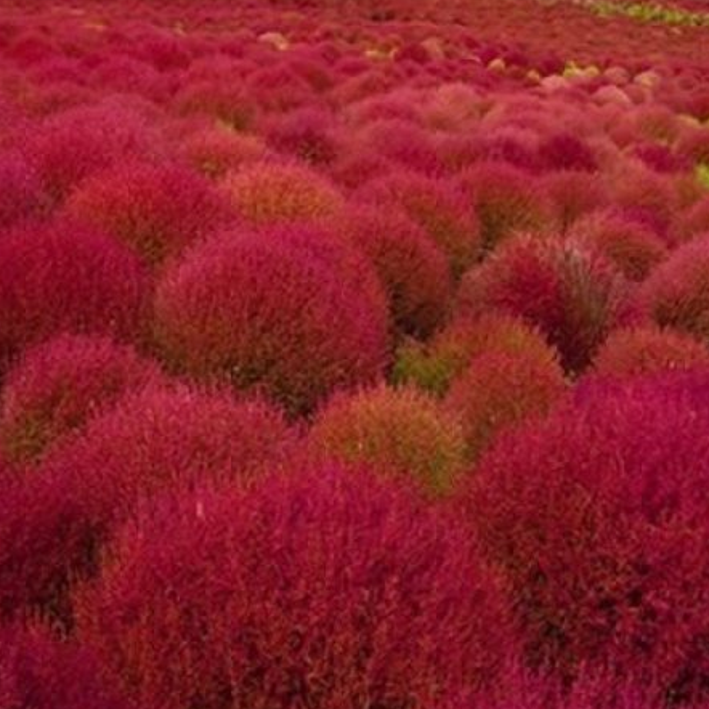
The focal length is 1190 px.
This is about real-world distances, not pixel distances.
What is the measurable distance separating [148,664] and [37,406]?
1.86 metres

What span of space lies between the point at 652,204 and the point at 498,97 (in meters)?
4.99

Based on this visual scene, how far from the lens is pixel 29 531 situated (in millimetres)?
2995

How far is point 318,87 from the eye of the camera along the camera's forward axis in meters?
14.7

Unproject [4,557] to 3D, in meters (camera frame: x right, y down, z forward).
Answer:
(-0.87, 0.51, 2.89)

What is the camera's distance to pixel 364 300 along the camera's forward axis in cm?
536

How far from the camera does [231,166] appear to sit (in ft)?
25.8

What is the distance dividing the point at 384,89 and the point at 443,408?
33.8 ft

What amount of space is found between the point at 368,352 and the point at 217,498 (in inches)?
91.3

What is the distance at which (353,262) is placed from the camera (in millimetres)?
5724

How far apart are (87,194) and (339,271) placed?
4.86 feet

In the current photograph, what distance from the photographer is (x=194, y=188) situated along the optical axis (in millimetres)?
6222

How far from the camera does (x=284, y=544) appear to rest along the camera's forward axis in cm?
263

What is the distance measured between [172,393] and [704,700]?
6.04ft

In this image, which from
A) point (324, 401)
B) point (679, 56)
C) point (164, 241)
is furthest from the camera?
point (679, 56)

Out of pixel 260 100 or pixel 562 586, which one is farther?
pixel 260 100

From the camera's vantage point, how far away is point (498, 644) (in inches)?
107

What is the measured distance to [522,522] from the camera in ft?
11.6

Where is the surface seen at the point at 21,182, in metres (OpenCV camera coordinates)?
(-1.66, -0.86, 5.84)

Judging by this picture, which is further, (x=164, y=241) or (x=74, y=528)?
(x=164, y=241)

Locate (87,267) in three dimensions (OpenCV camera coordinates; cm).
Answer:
(-114, -37, 501)

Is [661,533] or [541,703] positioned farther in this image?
[661,533]

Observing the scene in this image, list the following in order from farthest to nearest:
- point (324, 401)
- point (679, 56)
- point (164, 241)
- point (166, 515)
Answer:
point (679, 56) > point (164, 241) > point (324, 401) > point (166, 515)
